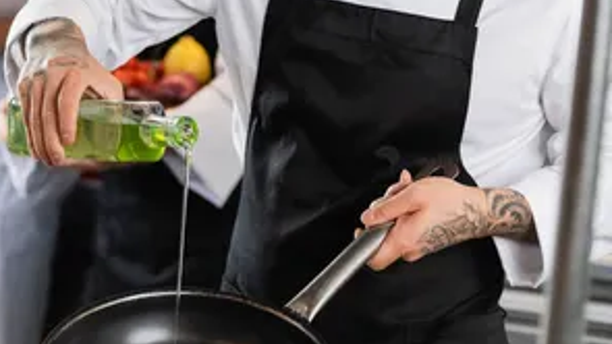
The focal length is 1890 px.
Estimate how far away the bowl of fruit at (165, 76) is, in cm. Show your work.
Edge pixels: (124, 95), (210, 56)
Real size ≈ 18.3 cm
Size in pixels = sqrt((210 - 124)^2 + (95 - 56)^2) = 94 px
Distance from the camera = focal length * real size / size in pixels = 1890 * 18.3 / 94 = 367.9 cm
